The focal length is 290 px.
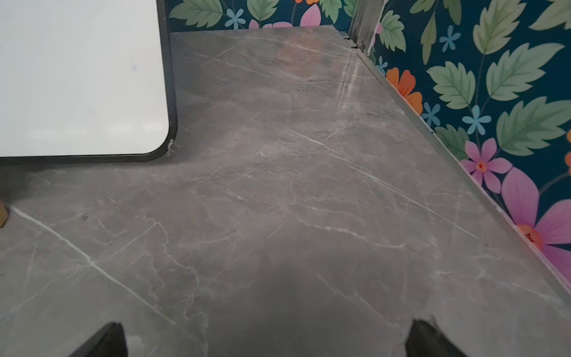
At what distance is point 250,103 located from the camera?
330 millimetres

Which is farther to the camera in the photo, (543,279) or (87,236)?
(543,279)

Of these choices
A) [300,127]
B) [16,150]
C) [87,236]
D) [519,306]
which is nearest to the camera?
[16,150]

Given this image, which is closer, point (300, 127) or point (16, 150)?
point (16, 150)

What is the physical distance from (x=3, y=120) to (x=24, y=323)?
11.8cm

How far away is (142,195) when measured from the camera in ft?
0.754

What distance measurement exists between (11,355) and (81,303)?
0.129ft

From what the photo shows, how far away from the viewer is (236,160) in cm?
27.1

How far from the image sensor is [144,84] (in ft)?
0.572

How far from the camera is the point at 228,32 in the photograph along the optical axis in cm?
42.9

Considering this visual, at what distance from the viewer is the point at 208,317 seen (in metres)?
0.183

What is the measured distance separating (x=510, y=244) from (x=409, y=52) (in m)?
0.265

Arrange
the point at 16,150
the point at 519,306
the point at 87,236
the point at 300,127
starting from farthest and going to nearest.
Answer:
the point at 300,127 > the point at 519,306 > the point at 87,236 > the point at 16,150

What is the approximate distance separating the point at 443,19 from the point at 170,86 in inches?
13.74

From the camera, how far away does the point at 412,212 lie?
0.266 m

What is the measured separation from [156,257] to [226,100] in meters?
0.187

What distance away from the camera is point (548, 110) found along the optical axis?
0.284 meters

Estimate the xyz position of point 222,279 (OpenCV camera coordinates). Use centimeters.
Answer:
(-4.5, 6.6, 19.9)

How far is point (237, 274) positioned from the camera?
7.98 inches

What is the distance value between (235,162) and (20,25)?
17.2cm

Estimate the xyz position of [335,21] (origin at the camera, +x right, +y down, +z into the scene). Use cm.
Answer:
(8.2, -24.8, 49.3)

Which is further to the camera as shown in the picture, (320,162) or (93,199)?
(320,162)

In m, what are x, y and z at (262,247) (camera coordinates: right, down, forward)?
(-0.018, 0.049, 0.219)
